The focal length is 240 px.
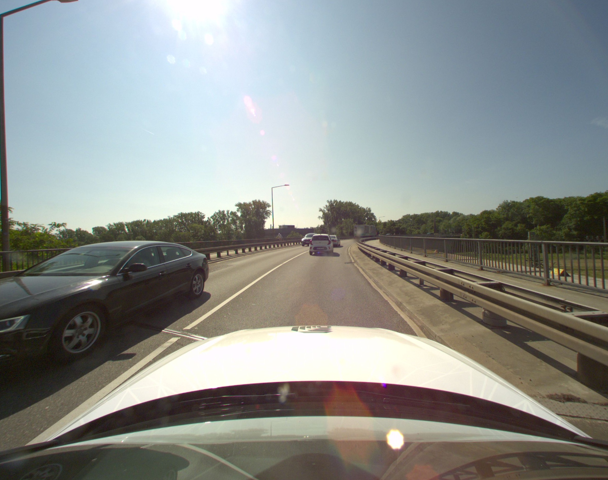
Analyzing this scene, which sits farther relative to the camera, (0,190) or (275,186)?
(275,186)

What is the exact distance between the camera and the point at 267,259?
14.2 meters

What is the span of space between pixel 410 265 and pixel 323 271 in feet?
12.6

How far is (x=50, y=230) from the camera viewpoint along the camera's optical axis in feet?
32.0

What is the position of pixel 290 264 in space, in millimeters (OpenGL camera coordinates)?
(-632, -1139, -11522)

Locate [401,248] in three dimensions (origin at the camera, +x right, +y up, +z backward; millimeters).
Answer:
(7223, -617, -17992)

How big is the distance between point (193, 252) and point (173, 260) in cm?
161

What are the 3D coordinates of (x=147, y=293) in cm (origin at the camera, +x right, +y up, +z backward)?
(-272, -91, -432)

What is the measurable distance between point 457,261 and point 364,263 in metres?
3.70

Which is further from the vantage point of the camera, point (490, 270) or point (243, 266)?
point (243, 266)

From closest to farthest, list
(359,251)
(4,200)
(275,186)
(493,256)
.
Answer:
1. (493,256)
2. (4,200)
3. (359,251)
4. (275,186)

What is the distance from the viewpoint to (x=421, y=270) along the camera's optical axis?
532cm

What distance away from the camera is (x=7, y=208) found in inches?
304

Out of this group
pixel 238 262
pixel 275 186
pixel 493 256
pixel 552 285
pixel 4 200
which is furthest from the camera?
pixel 275 186

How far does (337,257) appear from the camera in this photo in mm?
14566

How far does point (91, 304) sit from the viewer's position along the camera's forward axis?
10.9ft

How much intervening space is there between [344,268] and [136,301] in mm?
7509

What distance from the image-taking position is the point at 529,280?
588 centimetres

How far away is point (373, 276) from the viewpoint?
26.1 ft

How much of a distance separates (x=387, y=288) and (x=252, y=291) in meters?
3.42

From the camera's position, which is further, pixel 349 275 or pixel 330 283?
pixel 349 275

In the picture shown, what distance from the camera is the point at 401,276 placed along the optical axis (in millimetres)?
7246

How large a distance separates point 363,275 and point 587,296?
4944mm
